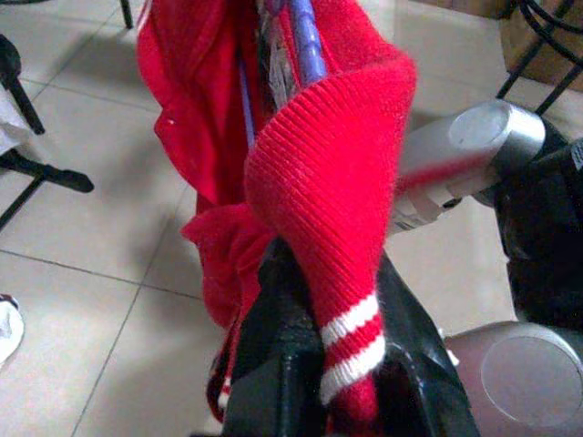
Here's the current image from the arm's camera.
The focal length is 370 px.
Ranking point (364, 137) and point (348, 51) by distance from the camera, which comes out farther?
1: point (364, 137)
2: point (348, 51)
2
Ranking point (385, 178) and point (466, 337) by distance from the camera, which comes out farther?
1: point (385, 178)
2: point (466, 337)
2
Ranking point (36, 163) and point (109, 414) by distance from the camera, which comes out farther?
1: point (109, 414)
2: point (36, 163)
2
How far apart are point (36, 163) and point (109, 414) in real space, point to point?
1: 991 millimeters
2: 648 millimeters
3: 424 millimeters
2
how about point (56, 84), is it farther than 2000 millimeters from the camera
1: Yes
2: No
2
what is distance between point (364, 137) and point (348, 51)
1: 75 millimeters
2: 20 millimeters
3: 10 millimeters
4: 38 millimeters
4
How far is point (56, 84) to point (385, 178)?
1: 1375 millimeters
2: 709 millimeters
1
